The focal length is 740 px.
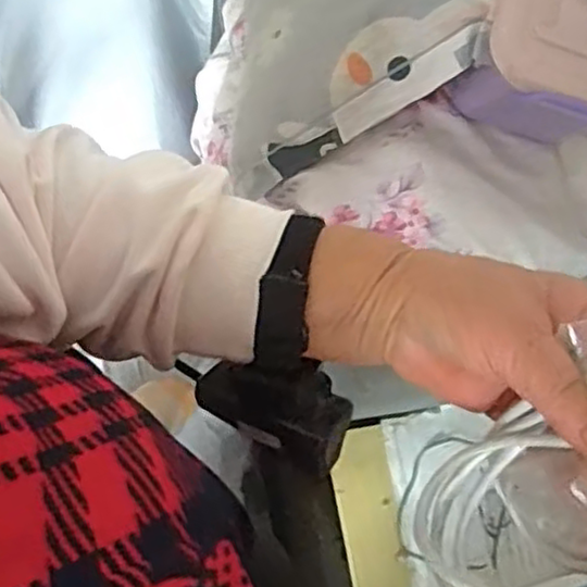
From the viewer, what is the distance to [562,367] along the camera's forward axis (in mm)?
273

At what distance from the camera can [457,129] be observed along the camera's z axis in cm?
74.0

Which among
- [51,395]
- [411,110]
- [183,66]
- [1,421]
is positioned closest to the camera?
[1,421]

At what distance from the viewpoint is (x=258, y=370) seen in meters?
0.33

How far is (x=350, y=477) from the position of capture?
2.717 ft

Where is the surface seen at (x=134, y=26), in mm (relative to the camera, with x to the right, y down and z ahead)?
(-284, -475, 1246)

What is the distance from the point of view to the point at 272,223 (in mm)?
315

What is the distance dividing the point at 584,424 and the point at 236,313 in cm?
13.5

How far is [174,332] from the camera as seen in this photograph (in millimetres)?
325

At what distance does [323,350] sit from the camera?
1.075 ft

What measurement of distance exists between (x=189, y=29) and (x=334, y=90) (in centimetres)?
63.7

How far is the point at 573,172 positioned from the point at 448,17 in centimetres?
22.1

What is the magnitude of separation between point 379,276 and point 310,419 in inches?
2.66

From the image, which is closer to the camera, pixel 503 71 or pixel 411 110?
pixel 503 71

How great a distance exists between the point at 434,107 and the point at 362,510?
42.3cm

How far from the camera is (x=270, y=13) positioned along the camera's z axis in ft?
2.65

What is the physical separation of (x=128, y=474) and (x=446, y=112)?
594 mm

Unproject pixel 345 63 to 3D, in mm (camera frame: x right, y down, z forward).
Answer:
(51, -229, 715)

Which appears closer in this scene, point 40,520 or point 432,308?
point 40,520

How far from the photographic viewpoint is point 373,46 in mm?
692

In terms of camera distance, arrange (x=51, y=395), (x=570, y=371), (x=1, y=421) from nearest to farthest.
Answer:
1. (x=1, y=421)
2. (x=51, y=395)
3. (x=570, y=371)

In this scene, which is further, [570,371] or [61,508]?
[570,371]

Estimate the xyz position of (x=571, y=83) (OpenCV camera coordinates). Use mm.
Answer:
(237, -181, 631)
